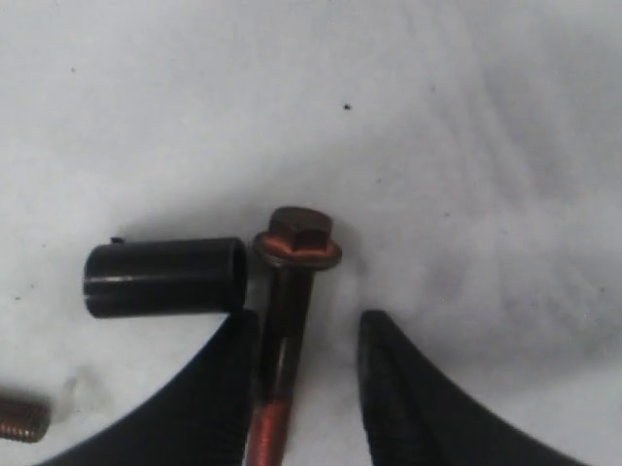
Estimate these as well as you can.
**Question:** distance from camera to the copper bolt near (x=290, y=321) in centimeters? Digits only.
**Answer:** 11.8

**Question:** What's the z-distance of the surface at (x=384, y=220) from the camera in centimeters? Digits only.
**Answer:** 12.0

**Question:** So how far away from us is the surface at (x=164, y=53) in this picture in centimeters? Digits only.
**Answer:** 11.5

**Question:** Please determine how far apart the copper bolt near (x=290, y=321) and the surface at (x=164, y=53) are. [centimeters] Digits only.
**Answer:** 7.2

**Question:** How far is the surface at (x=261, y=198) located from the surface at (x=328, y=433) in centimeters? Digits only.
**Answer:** 6.8

